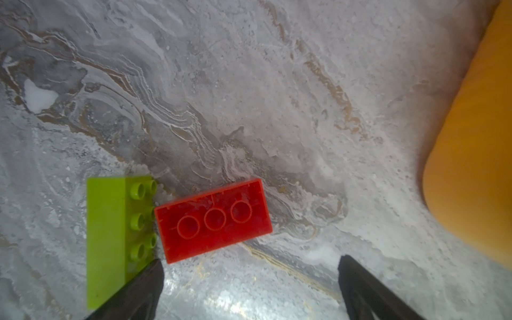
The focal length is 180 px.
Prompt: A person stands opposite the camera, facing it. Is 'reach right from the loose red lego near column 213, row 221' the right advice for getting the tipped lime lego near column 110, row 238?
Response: yes

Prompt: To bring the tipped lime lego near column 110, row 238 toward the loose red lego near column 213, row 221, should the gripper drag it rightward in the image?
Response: yes

